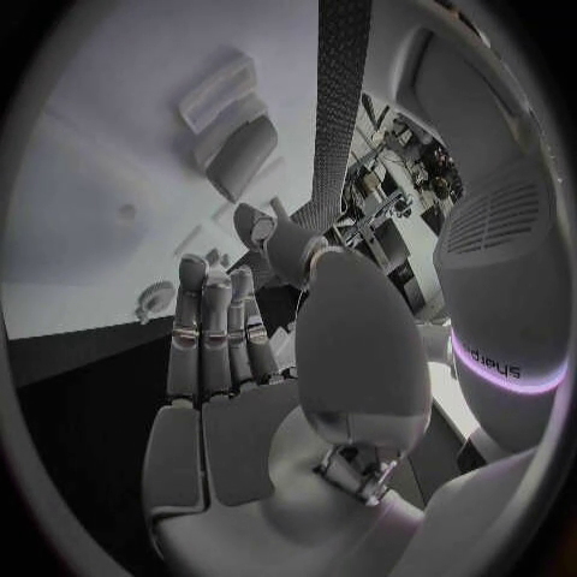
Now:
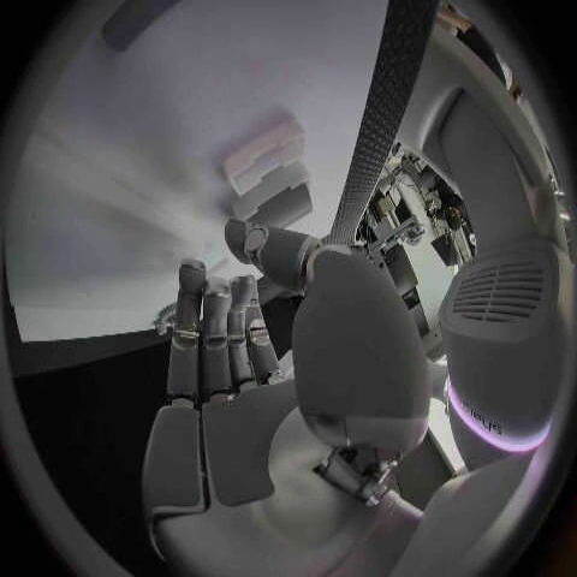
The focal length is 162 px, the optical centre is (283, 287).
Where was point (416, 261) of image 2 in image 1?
[407, 234]
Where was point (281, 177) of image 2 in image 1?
[238, 112]
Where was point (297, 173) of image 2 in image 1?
[254, 107]
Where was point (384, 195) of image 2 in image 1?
[368, 171]
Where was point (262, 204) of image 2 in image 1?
[223, 146]
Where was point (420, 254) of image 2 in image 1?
[410, 226]
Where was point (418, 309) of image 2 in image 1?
[413, 284]
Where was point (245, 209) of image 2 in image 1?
[206, 153]
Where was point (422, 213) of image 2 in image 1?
[409, 185]
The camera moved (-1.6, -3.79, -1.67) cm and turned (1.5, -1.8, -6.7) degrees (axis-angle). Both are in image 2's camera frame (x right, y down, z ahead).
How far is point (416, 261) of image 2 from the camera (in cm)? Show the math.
Match in image 1: (407, 234)
Lens distortion: too large to triangulate
Estimated depth ≈ 249.1 cm
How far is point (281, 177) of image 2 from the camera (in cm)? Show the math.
Match in image 1: (238, 112)
Lens distortion: too large to triangulate
Estimated depth ≈ 11.6 cm
